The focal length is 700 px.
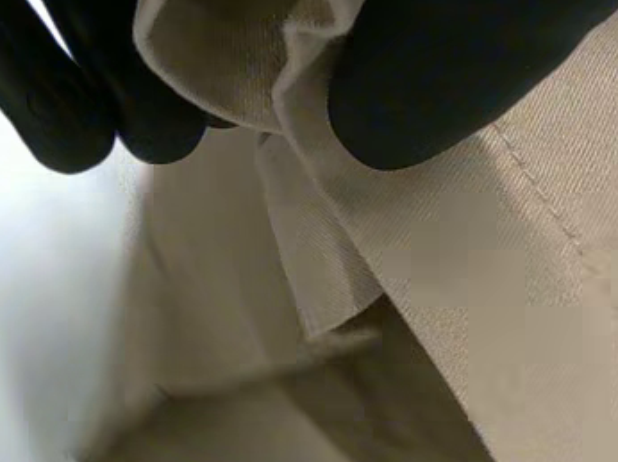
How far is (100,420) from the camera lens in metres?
0.193

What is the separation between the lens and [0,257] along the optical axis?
0.759 feet

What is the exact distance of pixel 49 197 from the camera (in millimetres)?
247

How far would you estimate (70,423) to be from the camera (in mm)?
192

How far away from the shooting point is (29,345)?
0.683 ft

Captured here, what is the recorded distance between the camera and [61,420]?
0.193 m

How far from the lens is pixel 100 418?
7.61 inches
